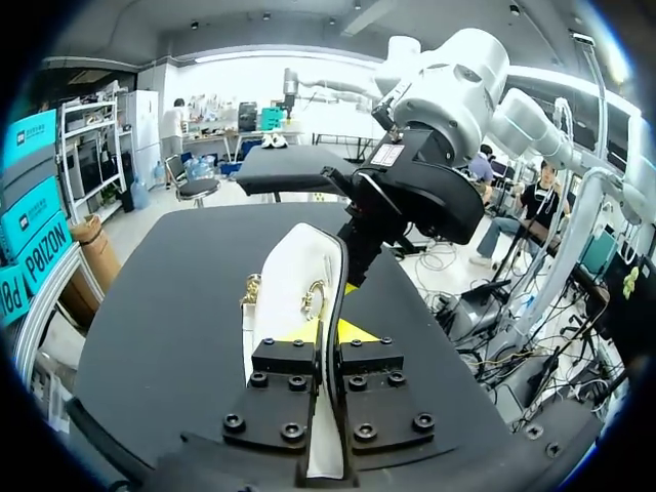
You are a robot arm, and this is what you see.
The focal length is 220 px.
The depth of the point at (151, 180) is 2.94 meters.
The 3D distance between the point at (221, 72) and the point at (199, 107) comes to 0.96 meters.
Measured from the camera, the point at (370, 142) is 4.53 meters away.
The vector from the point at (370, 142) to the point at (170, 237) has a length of 4.85 meters.
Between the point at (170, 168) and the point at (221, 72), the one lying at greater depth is the point at (221, 72).
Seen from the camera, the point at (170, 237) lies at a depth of 0.49 meters.
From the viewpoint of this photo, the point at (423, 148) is 0.15 meters away.
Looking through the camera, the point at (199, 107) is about 3.58 meters away.
